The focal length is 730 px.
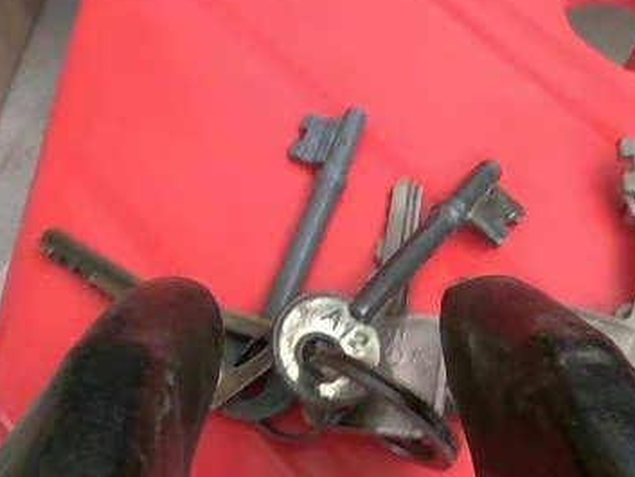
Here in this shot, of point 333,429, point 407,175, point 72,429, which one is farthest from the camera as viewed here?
point 407,175

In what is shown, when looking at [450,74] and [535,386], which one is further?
[450,74]

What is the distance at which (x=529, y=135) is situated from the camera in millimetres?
139

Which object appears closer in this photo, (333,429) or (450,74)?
(333,429)

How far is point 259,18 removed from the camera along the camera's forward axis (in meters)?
0.153

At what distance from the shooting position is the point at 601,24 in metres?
0.156

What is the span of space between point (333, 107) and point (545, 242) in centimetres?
4.7

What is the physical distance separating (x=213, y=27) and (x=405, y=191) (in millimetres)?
55

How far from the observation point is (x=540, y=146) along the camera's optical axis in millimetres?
138

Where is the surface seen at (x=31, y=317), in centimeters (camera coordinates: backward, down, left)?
(-12.4, 1.4, 4.9)

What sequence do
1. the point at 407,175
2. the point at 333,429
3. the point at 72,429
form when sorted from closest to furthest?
the point at 72,429
the point at 333,429
the point at 407,175

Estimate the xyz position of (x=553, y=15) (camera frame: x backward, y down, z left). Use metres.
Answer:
(-0.153, -0.046, -0.049)

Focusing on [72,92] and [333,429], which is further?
[72,92]

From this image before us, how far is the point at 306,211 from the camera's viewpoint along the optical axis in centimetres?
13.0

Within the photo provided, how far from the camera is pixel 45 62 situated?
724 mm

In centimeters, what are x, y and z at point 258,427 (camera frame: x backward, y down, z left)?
(-11.9, 3.1, 1.0)

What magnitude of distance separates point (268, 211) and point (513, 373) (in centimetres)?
6.2

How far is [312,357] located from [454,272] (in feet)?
0.104

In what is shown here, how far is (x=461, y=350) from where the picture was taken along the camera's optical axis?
10.9 cm

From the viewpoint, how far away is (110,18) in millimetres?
153

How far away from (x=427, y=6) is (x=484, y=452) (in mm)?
95

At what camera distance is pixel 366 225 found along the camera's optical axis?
130 millimetres

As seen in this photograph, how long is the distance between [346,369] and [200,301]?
24 millimetres
